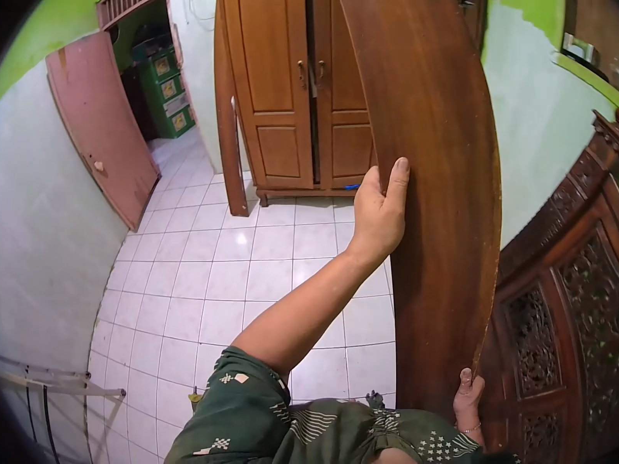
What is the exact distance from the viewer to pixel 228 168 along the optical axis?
1538 millimetres

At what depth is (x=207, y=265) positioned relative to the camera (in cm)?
151.3

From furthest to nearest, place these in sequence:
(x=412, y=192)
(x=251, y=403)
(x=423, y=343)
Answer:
(x=423, y=343) > (x=412, y=192) > (x=251, y=403)

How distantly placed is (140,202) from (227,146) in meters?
1.160

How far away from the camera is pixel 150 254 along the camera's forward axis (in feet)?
5.091

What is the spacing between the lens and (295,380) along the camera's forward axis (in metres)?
1.067

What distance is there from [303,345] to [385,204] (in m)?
0.193

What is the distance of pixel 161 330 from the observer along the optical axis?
119.4 cm

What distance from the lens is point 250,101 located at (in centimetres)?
117.8

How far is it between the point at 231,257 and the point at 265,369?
138.9cm

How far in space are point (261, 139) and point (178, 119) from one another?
89.79 inches

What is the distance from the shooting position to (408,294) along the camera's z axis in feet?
0.953

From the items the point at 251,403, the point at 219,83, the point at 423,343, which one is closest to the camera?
the point at 251,403

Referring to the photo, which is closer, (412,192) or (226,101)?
(412,192)

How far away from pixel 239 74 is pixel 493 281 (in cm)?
137.6

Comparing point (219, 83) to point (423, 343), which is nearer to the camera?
point (423, 343)

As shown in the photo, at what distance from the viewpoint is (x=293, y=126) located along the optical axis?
1247 millimetres

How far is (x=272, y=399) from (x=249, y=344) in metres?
0.079

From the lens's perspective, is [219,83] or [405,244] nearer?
[405,244]

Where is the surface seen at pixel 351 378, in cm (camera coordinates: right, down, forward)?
(20.2, 75.8, 104.4)

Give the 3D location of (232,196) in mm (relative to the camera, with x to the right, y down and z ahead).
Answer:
(-561, -253, 1665)

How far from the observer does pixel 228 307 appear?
1357mm

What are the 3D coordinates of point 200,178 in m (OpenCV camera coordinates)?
(-1.071, -0.509, 2.108)
